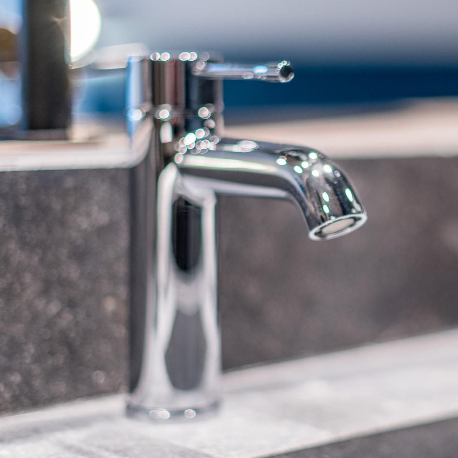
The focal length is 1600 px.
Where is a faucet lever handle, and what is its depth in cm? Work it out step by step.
Pixel: (245, 71)
Opposite edges: (192, 69), (292, 73)
Apparent size = √((292 − 192)² + (73 − 69)²) = 100 px
Real size ≈ 5.3 cm
Depth = focal length × real size / apparent size = 1600 × 5.3 / 100 = 84.8 cm
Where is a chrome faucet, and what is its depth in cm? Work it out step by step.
Pixel: (190, 219)
Opposite edges: (165, 420), (227, 65)
Apparent size = √((227 − 165)² + (420 − 65)²) = 360 px
Real size ≈ 19.8 cm
Depth = focal length × real size / apparent size = 1600 × 19.8 / 360 = 88.0 cm
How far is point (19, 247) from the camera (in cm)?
88.1
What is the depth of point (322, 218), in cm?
80.9
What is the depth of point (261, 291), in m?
0.99
